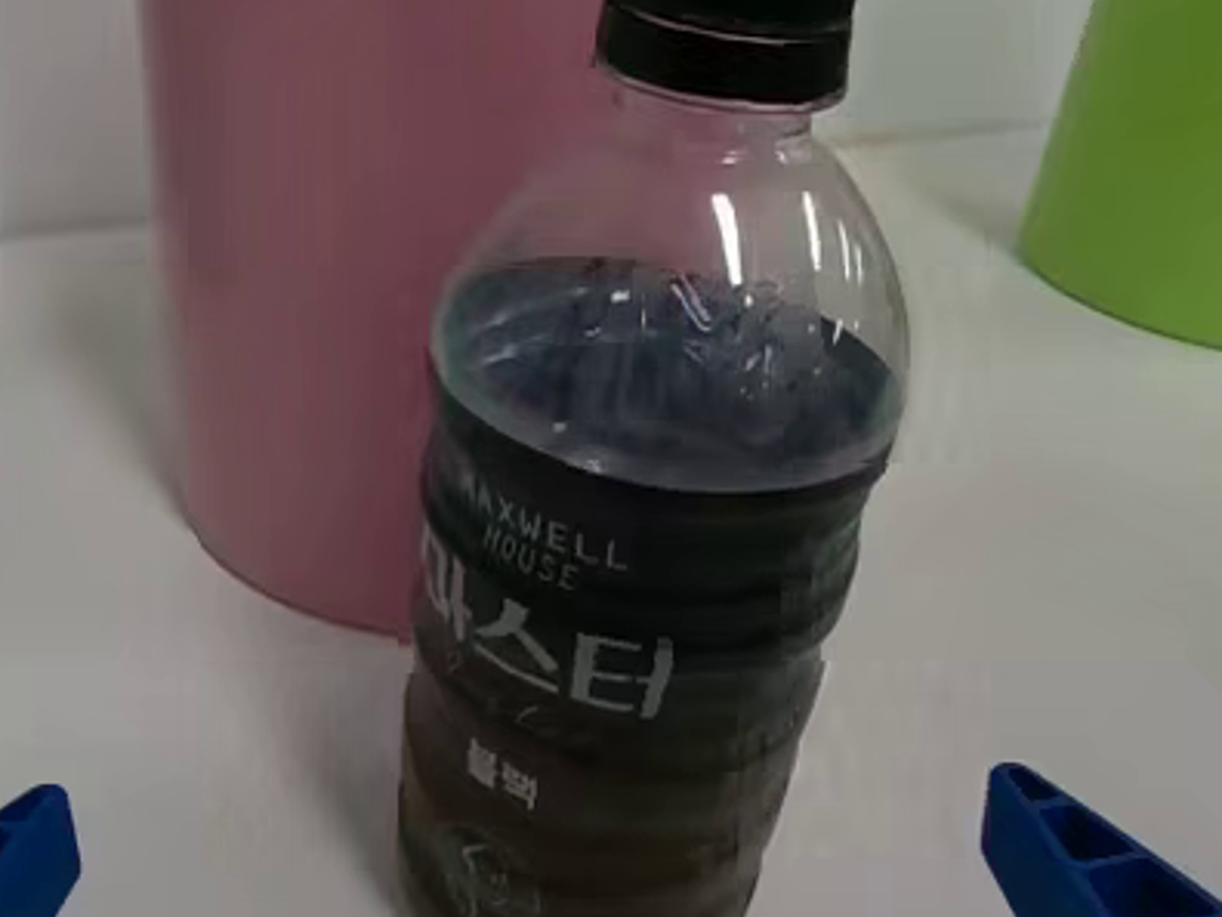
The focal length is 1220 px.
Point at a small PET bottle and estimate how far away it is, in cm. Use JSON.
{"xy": [643, 464], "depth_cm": 15.0}
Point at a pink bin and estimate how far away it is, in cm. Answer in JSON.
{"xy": [467, 1], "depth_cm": 21.3}
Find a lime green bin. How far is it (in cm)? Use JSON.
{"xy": [1180, 32], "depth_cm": 45.8}
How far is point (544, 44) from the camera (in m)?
0.217
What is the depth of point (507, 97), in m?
0.222
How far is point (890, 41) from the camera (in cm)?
62.6
